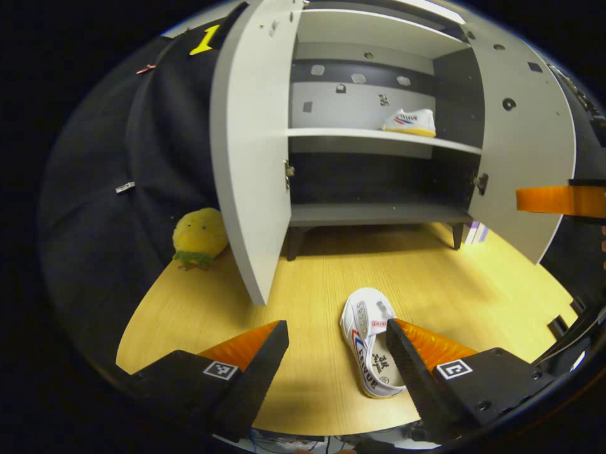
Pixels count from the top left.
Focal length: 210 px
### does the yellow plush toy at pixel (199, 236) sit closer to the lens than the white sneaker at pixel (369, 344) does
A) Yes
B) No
B) No

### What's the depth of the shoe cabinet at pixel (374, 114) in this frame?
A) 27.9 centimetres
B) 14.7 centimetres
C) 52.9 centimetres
C) 52.9 centimetres

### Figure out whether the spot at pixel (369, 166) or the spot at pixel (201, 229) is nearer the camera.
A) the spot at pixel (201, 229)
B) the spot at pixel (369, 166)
A) the spot at pixel (201, 229)

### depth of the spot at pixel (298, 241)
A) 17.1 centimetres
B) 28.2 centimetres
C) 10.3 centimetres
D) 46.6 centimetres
D) 46.6 centimetres

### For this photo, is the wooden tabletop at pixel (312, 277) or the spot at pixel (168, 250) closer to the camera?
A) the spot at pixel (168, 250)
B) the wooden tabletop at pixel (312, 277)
B) the wooden tabletop at pixel (312, 277)

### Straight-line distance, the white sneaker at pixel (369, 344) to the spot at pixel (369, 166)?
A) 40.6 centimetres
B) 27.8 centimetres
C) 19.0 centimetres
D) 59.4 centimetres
D) 59.4 centimetres

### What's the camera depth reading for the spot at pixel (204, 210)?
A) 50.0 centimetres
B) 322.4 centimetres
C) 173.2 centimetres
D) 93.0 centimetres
A) 50.0 centimetres

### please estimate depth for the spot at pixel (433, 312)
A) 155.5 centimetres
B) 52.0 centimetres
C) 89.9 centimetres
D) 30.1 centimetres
D) 30.1 centimetres

